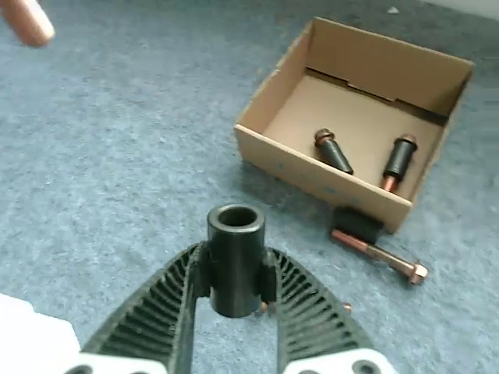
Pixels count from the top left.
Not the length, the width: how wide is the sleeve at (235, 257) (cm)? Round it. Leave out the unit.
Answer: 2
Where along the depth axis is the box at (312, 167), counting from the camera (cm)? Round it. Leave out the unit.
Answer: 27
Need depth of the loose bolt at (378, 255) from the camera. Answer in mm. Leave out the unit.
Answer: 269
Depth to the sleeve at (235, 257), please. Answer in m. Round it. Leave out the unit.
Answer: 0.11
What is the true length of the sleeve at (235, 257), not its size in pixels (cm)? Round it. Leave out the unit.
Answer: 4
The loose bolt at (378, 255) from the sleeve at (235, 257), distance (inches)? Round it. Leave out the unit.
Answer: 8
